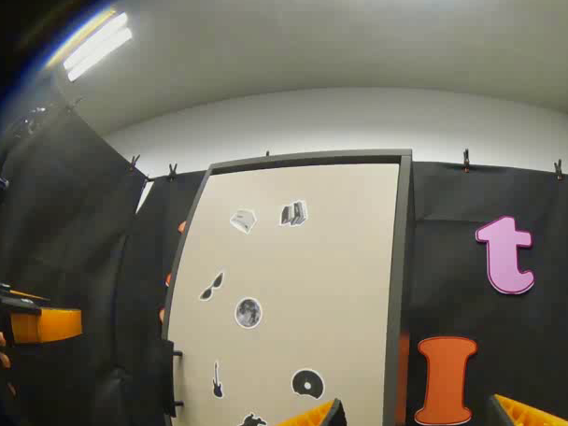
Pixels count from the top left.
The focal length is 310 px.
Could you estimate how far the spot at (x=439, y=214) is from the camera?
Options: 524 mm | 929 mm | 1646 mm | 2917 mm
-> 929 mm
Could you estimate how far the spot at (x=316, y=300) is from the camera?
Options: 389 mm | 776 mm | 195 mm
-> 389 mm
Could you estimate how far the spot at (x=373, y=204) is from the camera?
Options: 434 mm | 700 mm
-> 434 mm
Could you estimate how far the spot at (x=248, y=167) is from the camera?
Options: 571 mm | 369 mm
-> 571 mm
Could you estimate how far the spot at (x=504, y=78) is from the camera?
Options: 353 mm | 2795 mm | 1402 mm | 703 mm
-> 1402 mm
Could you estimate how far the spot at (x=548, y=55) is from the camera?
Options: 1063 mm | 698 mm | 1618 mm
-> 1063 mm
